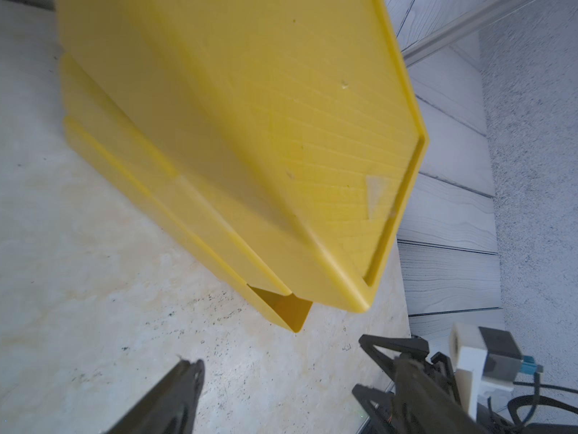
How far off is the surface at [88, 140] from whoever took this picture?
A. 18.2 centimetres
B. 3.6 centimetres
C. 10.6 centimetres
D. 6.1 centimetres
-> A. 18.2 centimetres
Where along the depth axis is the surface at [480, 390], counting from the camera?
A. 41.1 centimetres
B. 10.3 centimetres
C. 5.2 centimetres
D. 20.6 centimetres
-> D. 20.6 centimetres
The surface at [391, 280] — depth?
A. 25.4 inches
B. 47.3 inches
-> A. 25.4 inches
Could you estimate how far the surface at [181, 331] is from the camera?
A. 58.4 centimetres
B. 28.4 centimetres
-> B. 28.4 centimetres
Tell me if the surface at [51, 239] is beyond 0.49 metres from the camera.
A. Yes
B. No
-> B. No
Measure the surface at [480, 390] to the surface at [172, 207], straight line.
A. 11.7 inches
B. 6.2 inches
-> A. 11.7 inches
